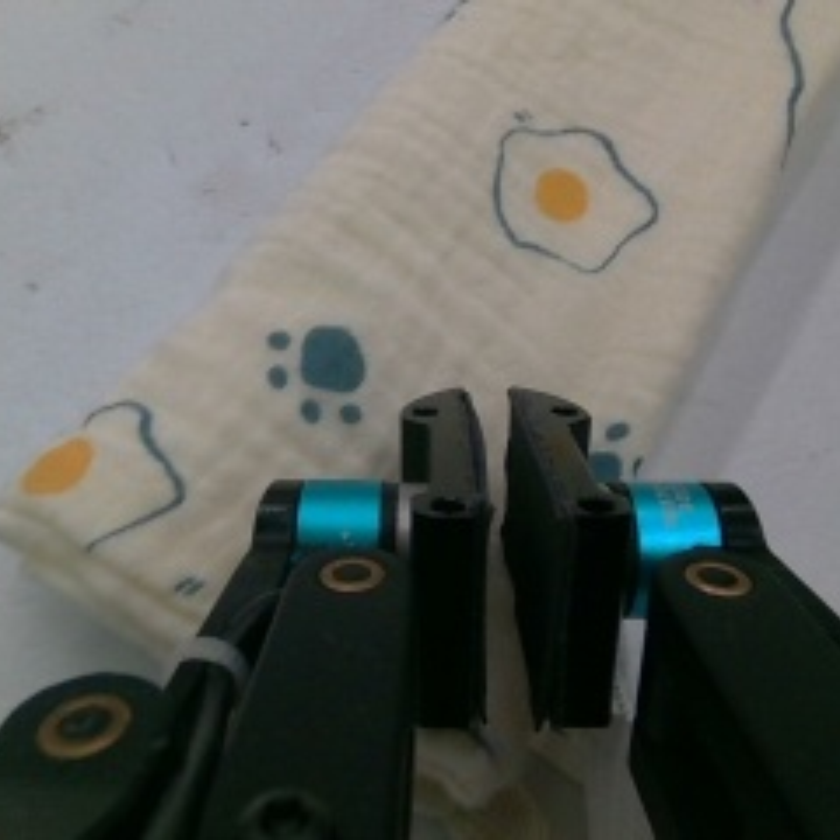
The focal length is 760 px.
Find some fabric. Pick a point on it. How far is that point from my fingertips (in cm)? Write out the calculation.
Where the fingertips would meet: pixel (478, 470), depth ≈ 11.4 cm
Fabric: pixel (502, 250), depth ≈ 12.2 cm
Forward = object depth - fingertip depth = 12.2 - 11.4 = 0.8 cm
Right of the fingertips ≈ 0.5 cm
Down from the fingertips ≈ -3.5 cm
Total distance = √(forward² + right² + down²) = √(0.8² + 0.5² + (-3.5)²) = 3.6 cm
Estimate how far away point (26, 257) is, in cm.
14.5
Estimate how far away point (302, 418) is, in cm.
10.1
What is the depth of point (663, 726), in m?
0.068
